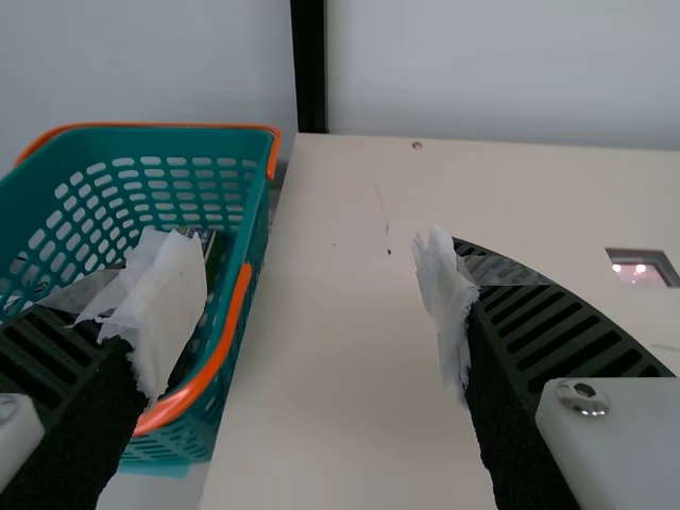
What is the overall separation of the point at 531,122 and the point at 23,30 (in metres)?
0.73

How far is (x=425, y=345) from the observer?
37.1 cm

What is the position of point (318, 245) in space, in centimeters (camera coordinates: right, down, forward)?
(-2.4, -0.3, 45.0)

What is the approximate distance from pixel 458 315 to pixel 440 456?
25.7 cm

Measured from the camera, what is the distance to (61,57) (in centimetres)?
59.7

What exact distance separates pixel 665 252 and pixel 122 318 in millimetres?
534

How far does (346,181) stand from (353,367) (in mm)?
251

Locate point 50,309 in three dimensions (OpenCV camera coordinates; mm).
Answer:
(-66, 14, 93)

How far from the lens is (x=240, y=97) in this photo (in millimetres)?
622

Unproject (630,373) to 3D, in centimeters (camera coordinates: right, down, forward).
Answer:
(5.3, 2.3, 7.5)

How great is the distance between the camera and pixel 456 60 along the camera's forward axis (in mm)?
554

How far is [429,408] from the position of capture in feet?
1.09

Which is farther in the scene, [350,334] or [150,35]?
[150,35]

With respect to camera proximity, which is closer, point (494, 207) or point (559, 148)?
point (494, 207)

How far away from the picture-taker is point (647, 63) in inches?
20.94

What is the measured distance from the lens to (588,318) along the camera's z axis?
87mm

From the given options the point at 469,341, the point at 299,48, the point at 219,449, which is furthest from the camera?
the point at 299,48

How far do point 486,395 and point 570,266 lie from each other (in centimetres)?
40.3

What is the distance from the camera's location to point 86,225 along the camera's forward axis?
51.4cm

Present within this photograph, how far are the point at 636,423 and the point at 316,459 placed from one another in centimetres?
28.4

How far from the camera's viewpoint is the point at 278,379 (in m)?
0.35

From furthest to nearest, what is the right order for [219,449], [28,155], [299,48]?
[299,48] → [28,155] → [219,449]
